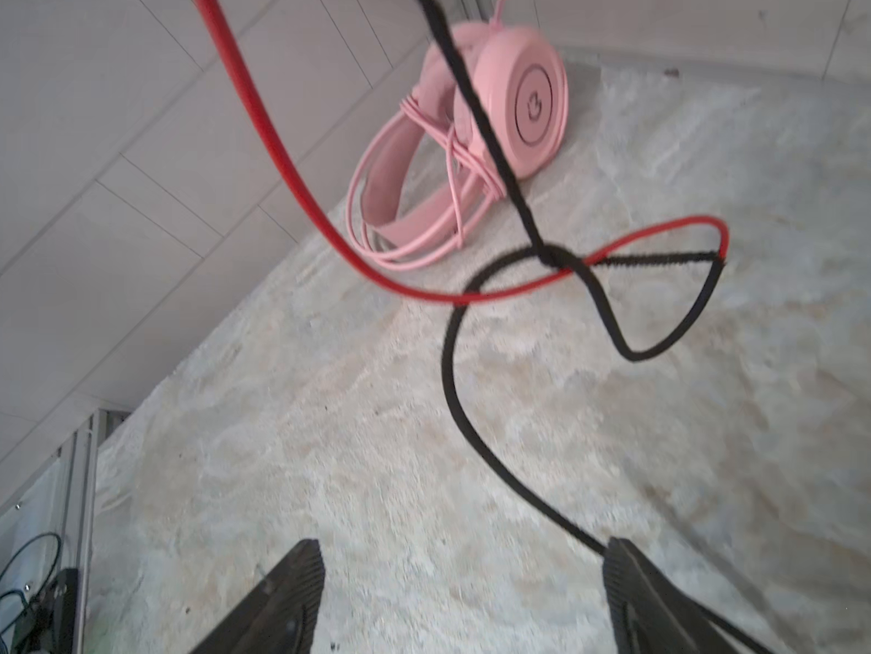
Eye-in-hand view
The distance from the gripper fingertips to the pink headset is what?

0.303 metres.

